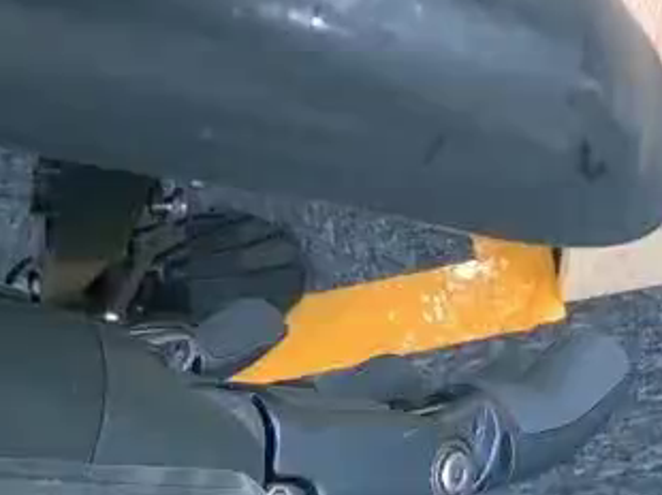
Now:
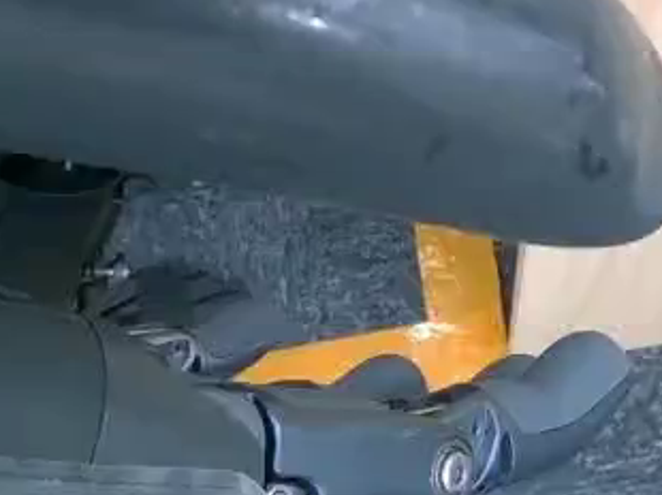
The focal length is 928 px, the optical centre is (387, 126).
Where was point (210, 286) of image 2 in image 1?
[260, 229]
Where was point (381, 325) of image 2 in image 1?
[429, 264]
